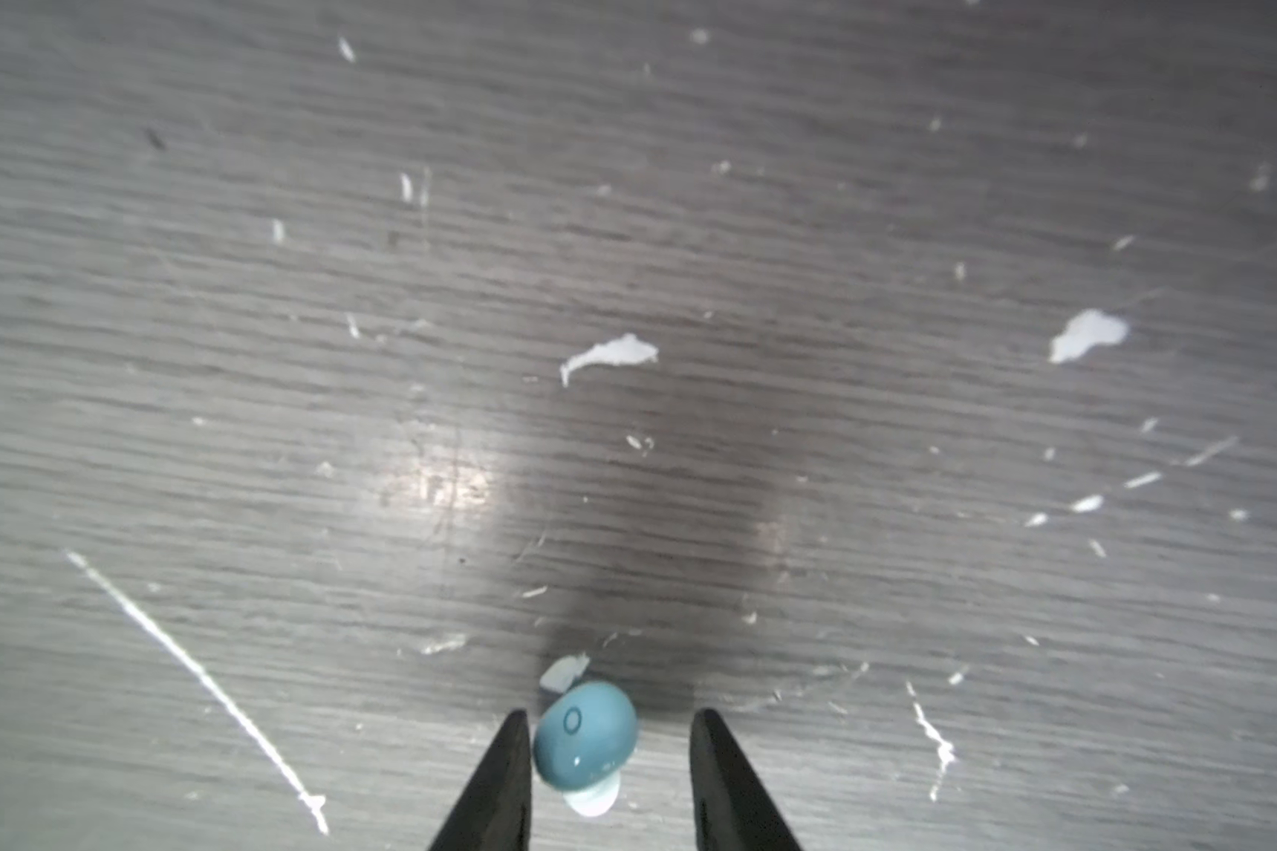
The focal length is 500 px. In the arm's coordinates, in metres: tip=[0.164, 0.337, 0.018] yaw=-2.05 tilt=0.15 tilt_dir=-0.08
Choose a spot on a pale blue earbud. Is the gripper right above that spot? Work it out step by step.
Pale blue earbud: at (584, 737)
Going straight down, the gripper lands at: (623, 733)
Error right in the image ≈ -0.007 m
Error up in the image ≈ 0.004 m
Image right, in the arm's axes = (cos(yaw), sin(yaw)) = (cos(-2.05), sin(-2.05)) = (-0.461, -0.887)
Image up, in the arm's axes = (-sin(yaw), cos(yaw)) = (0.887, -0.461)
Move = error right × image right + error up × image up = -0.007 × (-0.461, -0.887) + 0.004 × (0.887, -0.461) = (0.007, 0.004) m
Goal = tip + move = (0.164, 0.337) + (0.007, 0.004) = (0.171, 0.341) m
Distance to move = √(0.007² + 0.004²) = 0.008 m
Lined up (within 0.02 m)? 0.008 < 0.02, so yes
